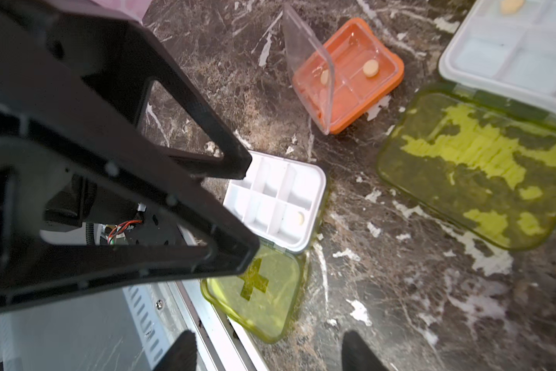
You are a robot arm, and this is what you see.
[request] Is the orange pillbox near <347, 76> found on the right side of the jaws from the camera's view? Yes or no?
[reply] yes
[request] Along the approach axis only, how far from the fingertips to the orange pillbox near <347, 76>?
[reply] about 6.5 inches
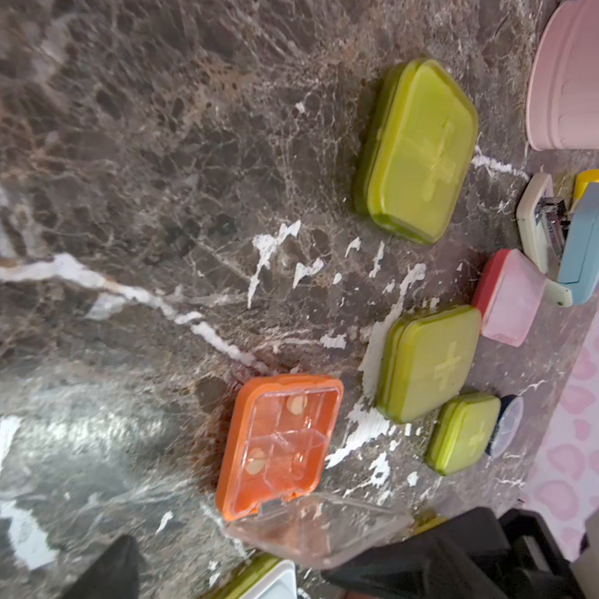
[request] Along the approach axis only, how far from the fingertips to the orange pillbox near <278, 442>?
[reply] about 3.4 inches
